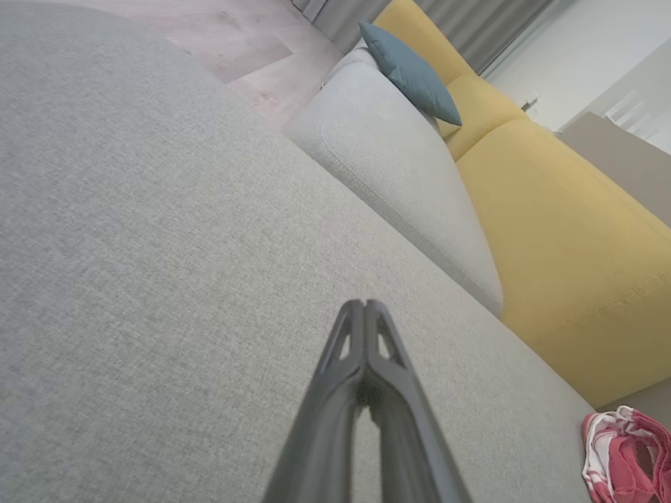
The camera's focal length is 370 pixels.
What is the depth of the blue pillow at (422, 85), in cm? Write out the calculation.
Real size ≈ 65.5 cm
Opposite edges: (361, 22), (460, 125)
Size in the image = √((460 − 361)² + (125 − 22)²) = 143 px
Distance = focal length × real size / size in the image = 370 × 65.5 / 143 = 169.5 cm
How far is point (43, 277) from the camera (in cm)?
15.3
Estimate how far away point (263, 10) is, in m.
2.24
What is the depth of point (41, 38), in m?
0.24
